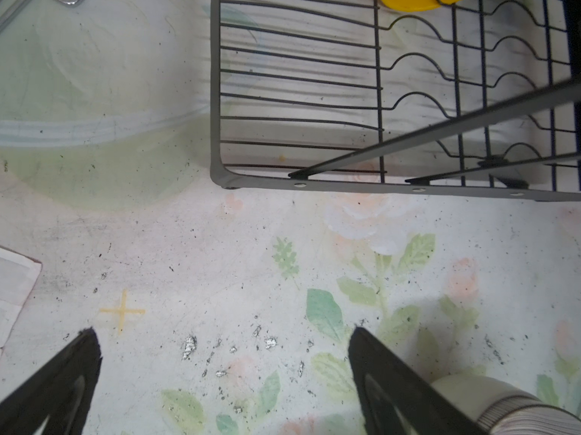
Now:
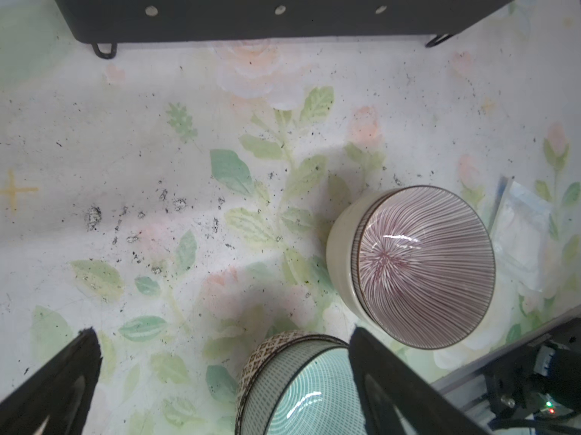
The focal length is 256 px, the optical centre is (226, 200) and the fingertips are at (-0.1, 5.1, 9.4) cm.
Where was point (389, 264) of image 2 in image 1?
out of view
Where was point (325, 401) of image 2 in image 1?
out of view
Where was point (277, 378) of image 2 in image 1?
out of view
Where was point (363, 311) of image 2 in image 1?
out of view
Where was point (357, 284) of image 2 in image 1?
out of view
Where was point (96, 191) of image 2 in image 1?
[196, 319]
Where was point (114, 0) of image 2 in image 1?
[267, 181]
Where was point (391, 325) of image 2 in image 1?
out of view
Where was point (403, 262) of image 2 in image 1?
out of view
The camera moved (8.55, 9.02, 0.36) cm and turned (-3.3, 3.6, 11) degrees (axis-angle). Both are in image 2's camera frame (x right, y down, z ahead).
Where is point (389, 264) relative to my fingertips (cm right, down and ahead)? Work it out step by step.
In image 1: out of view, so can't triangulate
Depth ≈ 24.0 cm
Right of the camera ≈ 15.4 cm
Down from the camera ≈ 5.7 cm
Offset = (right, down, depth) − fingertips = (15.4, 5.7, 24.0) − (-0.1, 5.1, 9.4) = (15.5, 0.6, 14.6) cm
Between the fingers? no
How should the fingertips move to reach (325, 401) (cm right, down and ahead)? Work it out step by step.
In image 1: out of view, so can't triangulate
Depth ≈ 20.5 cm
Right of the camera ≈ 8.0 cm
Down from the camera ≈ 15.2 cm
Offset = (right, down, depth) − fingertips = (8.0, 15.2, 20.5) − (-0.1, 5.1, 9.4) = (8.1, 10.1, 11.1) cm
Between the fingers? no
